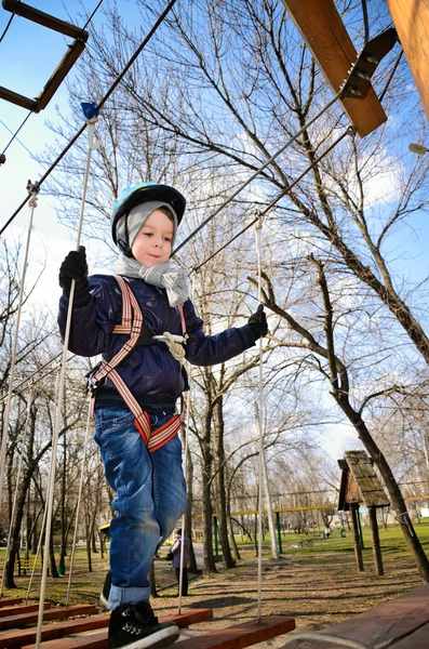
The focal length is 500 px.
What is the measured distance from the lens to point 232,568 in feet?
50.9

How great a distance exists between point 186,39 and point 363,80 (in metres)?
5.70

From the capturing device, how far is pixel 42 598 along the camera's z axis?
5.48 ft

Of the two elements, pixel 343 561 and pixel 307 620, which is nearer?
pixel 307 620

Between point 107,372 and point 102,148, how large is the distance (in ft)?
30.1

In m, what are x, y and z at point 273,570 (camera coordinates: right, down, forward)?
(1.70, 7.04, 14.36)

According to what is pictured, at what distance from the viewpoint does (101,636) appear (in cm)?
213

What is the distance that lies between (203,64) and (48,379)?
370 inches

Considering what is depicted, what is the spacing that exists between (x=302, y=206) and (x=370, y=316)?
6.42 feet

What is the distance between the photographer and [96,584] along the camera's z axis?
49.5 feet

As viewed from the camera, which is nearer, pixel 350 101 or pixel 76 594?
pixel 350 101

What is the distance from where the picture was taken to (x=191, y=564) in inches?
618

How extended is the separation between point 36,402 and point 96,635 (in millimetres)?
15641

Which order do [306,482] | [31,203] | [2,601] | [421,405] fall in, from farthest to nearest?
[306,482], [421,405], [2,601], [31,203]

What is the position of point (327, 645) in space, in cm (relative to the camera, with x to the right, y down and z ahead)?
(33, 92, 145)

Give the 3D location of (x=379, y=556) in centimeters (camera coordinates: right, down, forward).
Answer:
(369, 517, 1118)

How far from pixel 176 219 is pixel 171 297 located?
0.50m

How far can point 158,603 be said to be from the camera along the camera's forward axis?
1016 cm

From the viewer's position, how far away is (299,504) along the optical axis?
154ft

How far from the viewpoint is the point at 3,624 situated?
345 centimetres

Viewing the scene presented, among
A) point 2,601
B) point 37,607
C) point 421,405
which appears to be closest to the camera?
point 37,607

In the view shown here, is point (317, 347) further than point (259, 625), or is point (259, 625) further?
point (317, 347)

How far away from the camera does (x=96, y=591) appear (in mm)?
13352
